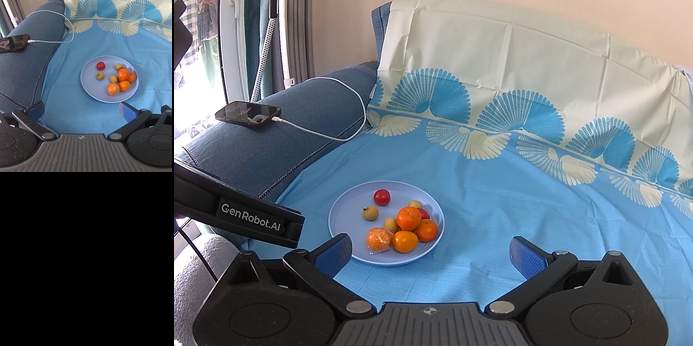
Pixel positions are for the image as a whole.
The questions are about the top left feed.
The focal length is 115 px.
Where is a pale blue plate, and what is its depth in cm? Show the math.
Location: (90, 85)
Endpoints: (80, 74), (138, 84)
Span in the image = √((138 − 80)² + (84 − 74)²) = 59 px
True span ≈ 19.6 cm
Depth = focal length × true span ÷ span in the image = 115 × 19.6 ÷ 59 = 38.2 cm
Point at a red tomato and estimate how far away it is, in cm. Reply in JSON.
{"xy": [100, 65], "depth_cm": 40.4}
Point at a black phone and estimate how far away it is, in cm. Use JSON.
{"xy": [9, 43], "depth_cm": 30.5}
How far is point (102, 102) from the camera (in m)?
0.338
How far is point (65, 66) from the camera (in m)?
0.446
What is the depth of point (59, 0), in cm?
62.5
